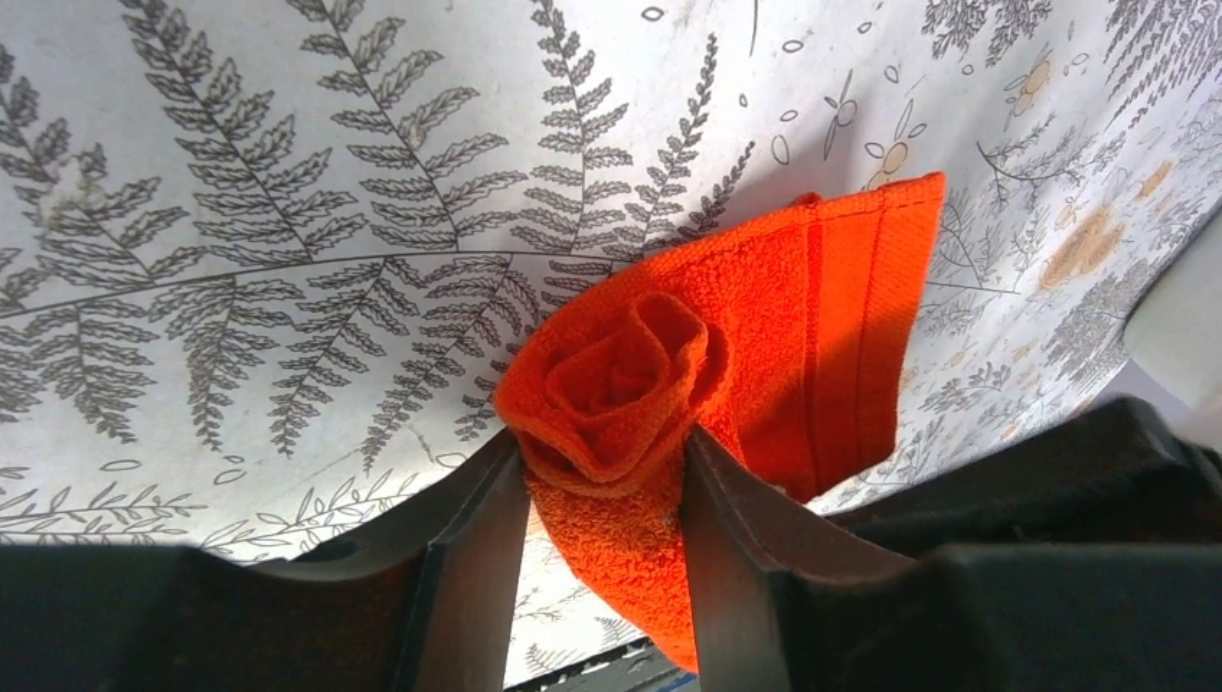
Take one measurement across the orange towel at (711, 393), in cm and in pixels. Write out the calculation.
Actual size ≈ 12.3 cm
Edges: (564, 557), (901, 183)
Size in the image = sqrt((901 - 564)^2 + (557 - 183)^2) = 503 px
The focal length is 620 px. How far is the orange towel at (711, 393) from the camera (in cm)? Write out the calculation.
Depth = focal length * actual size / size in the image = 620 * 12.3 / 503 = 15.2 cm
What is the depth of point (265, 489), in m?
0.121
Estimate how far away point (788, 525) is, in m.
0.084
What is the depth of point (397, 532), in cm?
8.1
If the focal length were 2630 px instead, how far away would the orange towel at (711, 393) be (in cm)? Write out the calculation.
Depth = focal length * actual size / size in the image = 2630 * 12.3 / 503 = 64.3 cm
